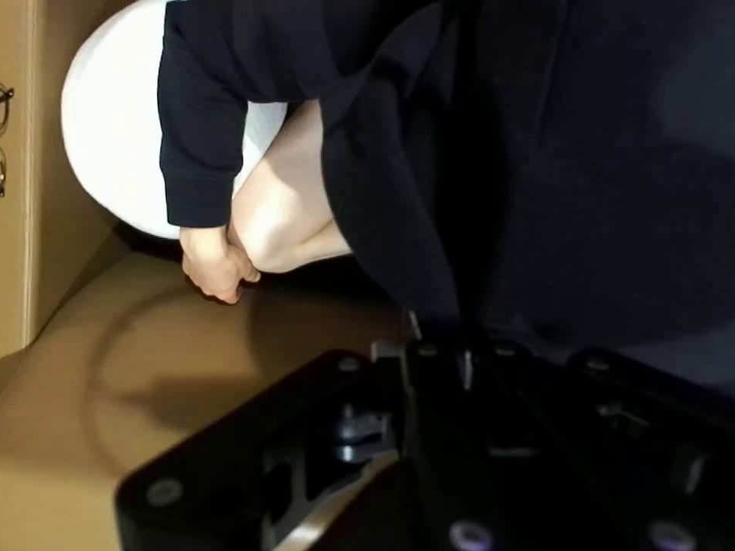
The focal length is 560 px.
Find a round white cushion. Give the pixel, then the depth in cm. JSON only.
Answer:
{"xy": [111, 123], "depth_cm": 61.9}

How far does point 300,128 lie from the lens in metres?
0.709

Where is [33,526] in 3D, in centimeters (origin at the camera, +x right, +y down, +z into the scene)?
(-36.9, 27.8, 59.9)

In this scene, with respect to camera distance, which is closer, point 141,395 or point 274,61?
point 274,61

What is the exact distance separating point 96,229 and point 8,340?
199 millimetres

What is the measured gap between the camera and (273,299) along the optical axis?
2.685 feet

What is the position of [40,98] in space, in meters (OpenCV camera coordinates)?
(-0.372, -0.202, 0.619)

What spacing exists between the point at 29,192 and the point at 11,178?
0.076 ft

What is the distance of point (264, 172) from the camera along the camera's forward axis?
2.272 feet

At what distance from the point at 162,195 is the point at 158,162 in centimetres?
6.4

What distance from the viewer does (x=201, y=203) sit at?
1.968 ft

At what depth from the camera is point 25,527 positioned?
0.600 m

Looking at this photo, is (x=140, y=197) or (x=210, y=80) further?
(x=140, y=197)

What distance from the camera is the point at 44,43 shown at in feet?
1.978

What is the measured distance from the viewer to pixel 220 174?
599 mm

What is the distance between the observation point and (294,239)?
72.9 centimetres

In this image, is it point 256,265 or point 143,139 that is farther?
point 256,265

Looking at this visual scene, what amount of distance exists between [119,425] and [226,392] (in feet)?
0.411
